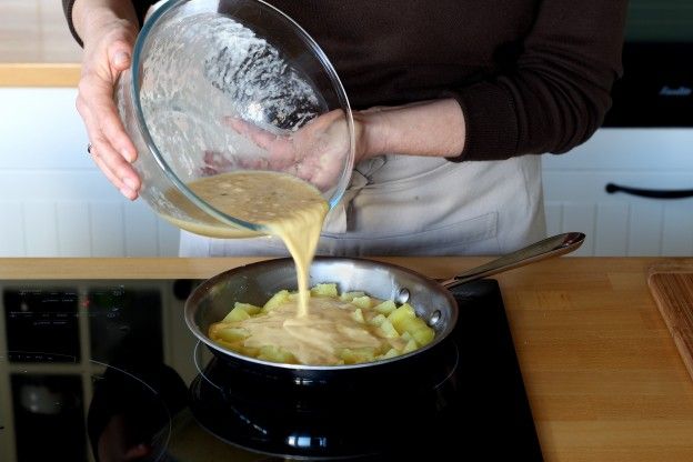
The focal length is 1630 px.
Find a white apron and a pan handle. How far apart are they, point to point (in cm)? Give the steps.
White apron: at (417, 212), depth ≈ 171.4 cm
Pan handle: at (521, 258), depth ≈ 142.7 cm
Gap across the image ≈ 9.0 cm
Depth gap = 171.4 - 142.7 = 28.7 cm
Total distance = √(gap across the image² + depth gap²) = √(9.0² + 28.7²) = 30.1 cm
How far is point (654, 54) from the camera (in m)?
2.127
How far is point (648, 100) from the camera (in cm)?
213.1
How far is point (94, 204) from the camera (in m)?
2.167
